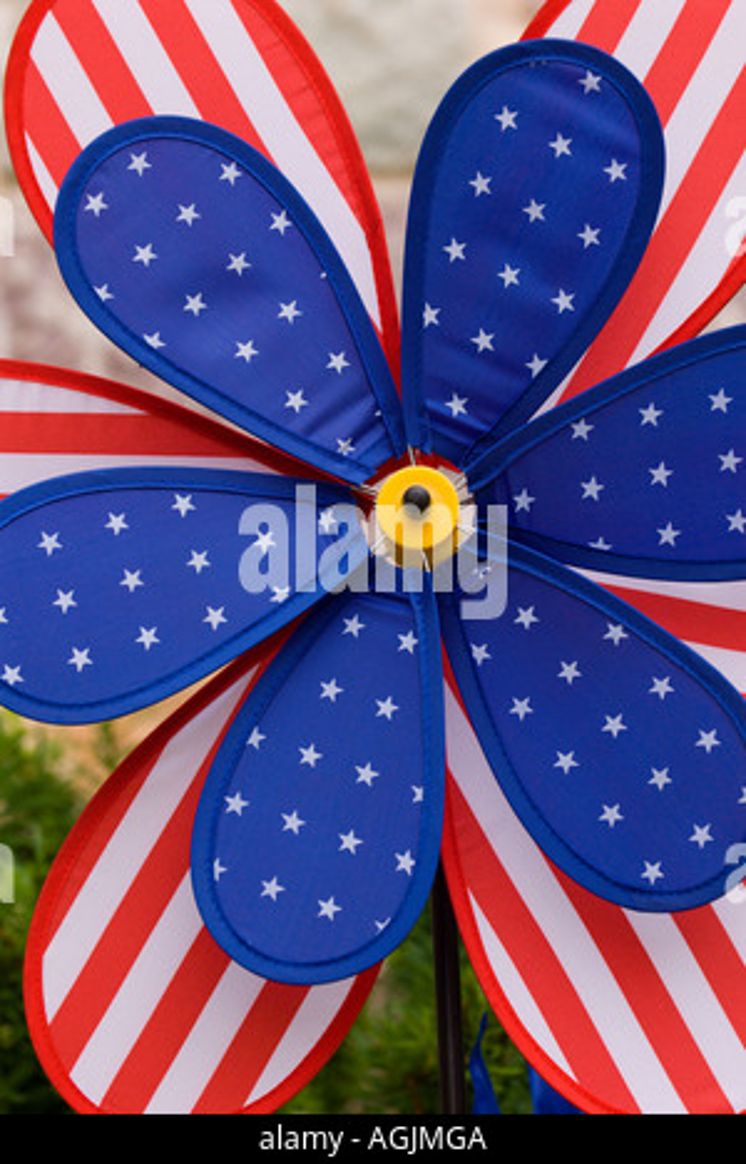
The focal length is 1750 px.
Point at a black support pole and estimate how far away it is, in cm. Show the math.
Location: (448, 1001)
Edges: (441, 866), (453, 1115)
Size in the image = √((453 − 441)² + (1115 − 866)²) = 249 px
True size ≈ 8.5 cm
Depth = focal length × true size / size in the image = 1750 × 8.5 / 249 = 59.7 cm
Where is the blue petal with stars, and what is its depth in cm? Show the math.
Location: (523, 235)
Edges: (448, 453), (583, 46)
Size in the image = √((583 − 448)² + (453 − 46)²) = 429 px
True size ≈ 13.2 cm
Depth = focal length × true size / size in the image = 1750 × 13.2 / 429 = 53.8 cm
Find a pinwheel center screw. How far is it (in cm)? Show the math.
Location: (419, 516)
Edges: (411, 565), (426, 466)
Size in the image = √((426 − 411)² + (565 − 466)²) = 100 px
True size ≈ 3.1 cm
Depth = focal length × true size / size in the image = 1750 × 3.1 / 100 = 54.2 cm
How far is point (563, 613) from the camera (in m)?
0.547
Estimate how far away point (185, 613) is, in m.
0.548
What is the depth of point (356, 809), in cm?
54.5
